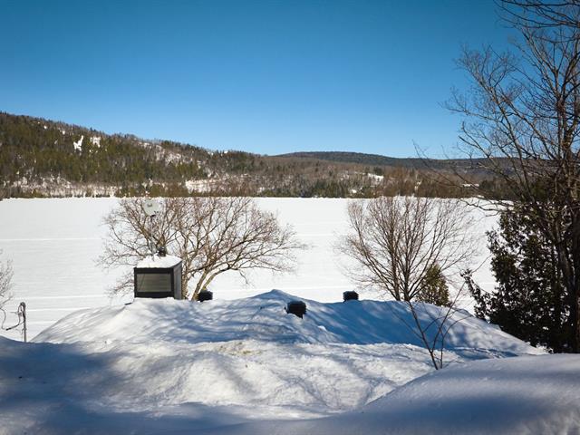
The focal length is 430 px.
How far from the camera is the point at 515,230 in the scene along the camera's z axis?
10.5 m

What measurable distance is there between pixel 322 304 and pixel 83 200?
65.9 m

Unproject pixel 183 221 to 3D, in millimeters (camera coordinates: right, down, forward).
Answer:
(-4709, 180, 19125)

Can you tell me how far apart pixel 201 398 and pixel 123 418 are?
0.86 m

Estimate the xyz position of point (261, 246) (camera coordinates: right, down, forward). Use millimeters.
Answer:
(-1267, 1307, 19188)

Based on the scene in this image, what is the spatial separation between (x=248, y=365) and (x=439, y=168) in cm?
477

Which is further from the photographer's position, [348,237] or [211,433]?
[348,237]

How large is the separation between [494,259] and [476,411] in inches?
378

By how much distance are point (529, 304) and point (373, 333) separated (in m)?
4.36

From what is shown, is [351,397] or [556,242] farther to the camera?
[556,242]

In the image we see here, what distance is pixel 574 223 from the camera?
17.4 ft

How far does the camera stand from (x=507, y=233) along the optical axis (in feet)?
35.0

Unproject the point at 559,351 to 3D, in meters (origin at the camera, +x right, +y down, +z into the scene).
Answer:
(5.76, 2.86, 9.24)

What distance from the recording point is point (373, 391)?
12.7ft

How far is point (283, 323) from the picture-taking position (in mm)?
7301

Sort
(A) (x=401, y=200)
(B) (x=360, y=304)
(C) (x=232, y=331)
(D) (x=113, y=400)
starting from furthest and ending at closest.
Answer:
(A) (x=401, y=200)
(B) (x=360, y=304)
(C) (x=232, y=331)
(D) (x=113, y=400)

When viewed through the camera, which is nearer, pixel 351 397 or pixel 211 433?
pixel 211 433

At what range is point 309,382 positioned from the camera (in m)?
3.94

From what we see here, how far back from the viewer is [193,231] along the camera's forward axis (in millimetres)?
19438

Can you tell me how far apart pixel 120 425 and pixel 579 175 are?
5501mm

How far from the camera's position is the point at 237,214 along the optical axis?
1997cm

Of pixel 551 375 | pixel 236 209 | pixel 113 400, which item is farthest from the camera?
pixel 236 209

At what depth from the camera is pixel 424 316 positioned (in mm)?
8789
